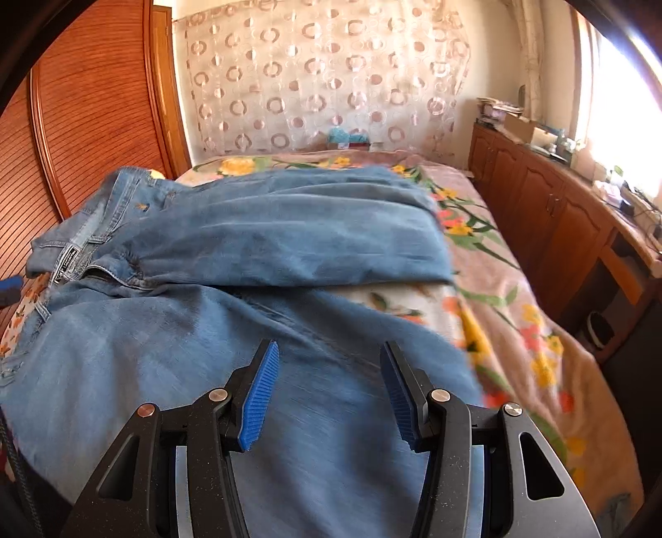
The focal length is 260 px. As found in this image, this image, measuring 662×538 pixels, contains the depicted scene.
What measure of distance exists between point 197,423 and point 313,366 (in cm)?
9.0

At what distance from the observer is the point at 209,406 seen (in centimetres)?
6.9

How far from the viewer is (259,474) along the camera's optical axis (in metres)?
0.100

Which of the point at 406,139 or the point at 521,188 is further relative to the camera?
the point at 406,139

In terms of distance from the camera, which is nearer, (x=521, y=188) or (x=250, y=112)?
(x=521, y=188)

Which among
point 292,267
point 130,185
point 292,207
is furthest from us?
point 130,185

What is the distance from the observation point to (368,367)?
14.3 cm

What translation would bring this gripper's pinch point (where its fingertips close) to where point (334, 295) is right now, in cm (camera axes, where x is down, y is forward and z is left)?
(-2.8, 4.6, -0.3)

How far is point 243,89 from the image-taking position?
1.497 metres

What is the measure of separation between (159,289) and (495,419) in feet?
0.754

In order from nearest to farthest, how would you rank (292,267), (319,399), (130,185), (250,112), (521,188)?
1. (319,399)
2. (292,267)
3. (130,185)
4. (521,188)
5. (250,112)

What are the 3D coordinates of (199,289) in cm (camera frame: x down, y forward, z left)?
(0.4, 16.9, 9.4)

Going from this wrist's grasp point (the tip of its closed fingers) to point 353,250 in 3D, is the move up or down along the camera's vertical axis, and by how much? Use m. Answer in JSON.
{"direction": "up", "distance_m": 0.063}

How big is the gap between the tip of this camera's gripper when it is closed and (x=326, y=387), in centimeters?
2.3

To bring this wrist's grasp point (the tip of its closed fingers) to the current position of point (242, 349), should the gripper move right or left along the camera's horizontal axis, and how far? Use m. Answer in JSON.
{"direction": "left", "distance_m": 0.055}

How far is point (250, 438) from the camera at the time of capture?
68 mm

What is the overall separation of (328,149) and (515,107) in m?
1.471

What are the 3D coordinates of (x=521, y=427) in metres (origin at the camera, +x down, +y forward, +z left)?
(0.045, 0.053, -0.059)

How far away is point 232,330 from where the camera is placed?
0.522ft

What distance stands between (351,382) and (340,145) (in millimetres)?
1841

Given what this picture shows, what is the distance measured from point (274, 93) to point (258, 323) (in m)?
2.038

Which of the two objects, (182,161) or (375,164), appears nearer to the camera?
(375,164)

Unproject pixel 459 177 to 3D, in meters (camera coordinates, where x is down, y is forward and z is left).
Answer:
(-0.514, 1.063, -0.635)

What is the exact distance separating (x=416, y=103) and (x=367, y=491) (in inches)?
81.27

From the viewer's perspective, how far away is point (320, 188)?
0.283 m

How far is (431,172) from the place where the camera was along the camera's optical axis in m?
1.082

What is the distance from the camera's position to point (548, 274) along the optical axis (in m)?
0.897
